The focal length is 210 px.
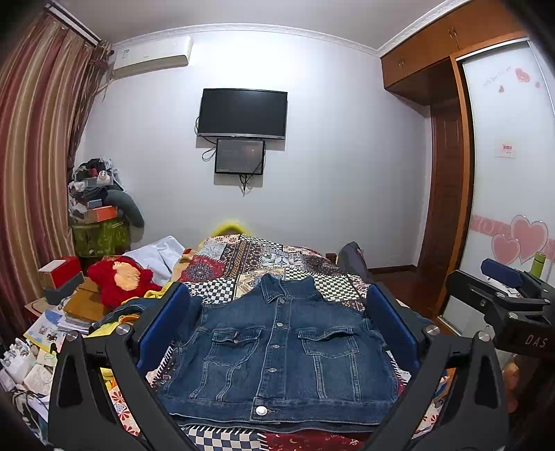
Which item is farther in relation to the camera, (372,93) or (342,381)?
(372,93)

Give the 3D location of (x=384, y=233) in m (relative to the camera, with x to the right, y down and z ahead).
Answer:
(1.152, 0.116, 2.122)

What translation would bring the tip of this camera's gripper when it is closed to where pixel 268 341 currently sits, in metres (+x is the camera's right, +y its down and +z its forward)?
(-0.024, 0.244, 0.314)

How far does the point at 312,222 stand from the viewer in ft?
6.486

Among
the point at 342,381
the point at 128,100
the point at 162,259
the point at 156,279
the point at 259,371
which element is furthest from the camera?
the point at 128,100

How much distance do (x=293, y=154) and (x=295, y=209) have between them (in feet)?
1.601

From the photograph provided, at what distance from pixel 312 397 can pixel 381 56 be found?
2.844 metres

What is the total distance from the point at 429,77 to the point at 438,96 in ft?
1.379

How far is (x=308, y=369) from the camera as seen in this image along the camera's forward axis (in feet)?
1.028

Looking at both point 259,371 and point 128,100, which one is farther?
point 128,100

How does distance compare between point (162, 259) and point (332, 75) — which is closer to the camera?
point (162, 259)

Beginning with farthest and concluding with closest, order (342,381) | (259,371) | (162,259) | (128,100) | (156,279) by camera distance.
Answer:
1. (128,100)
2. (162,259)
3. (156,279)
4. (259,371)
5. (342,381)

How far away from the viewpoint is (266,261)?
3.294ft

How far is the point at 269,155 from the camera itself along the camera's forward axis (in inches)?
70.67

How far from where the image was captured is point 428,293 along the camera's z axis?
1.713 meters

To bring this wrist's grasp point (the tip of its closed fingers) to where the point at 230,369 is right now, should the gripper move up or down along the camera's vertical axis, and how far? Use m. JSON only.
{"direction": "down", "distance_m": 0.248}

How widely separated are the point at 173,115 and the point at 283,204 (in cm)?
132.2

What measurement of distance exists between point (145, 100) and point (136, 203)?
3.341 ft

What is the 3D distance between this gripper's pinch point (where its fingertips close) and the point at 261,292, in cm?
55.7

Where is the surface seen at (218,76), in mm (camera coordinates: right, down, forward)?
(-555, -1344, 1564)

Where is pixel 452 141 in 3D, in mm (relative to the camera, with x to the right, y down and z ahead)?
(1839, -860, 1571)

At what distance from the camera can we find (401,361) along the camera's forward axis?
6.4cm

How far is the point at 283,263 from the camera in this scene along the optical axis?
1013mm

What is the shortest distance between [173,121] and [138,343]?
6.649 ft

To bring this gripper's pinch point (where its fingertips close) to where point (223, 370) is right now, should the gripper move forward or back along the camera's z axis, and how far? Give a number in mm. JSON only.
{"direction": "forward", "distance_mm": 212}

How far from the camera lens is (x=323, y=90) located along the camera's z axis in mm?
1720

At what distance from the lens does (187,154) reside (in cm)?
169.1
